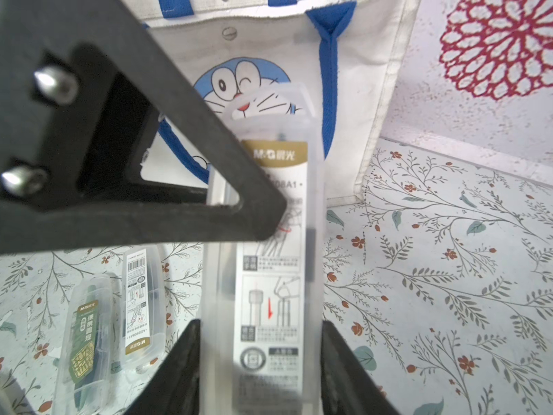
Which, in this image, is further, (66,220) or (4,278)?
(4,278)

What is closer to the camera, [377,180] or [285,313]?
[285,313]

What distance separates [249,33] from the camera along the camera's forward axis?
187 millimetres

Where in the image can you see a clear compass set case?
(269, 251)

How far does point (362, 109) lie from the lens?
268mm

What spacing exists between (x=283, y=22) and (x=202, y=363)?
215 mm

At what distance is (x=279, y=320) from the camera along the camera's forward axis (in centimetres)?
8.5

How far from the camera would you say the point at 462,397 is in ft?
0.715

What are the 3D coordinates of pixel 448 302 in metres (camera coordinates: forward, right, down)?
(0.268, 0.185, 0.096)

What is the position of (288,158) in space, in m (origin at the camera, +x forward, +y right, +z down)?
(0.090, 0.004, -0.018)

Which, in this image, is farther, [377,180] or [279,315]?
[377,180]

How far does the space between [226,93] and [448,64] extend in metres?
0.368

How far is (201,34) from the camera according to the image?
0.181 metres

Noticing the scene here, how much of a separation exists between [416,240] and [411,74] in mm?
273

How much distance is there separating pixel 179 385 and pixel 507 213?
1.444 feet

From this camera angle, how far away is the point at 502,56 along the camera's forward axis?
0.345 metres

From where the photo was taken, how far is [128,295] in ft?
0.834

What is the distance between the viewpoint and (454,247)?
1.015ft
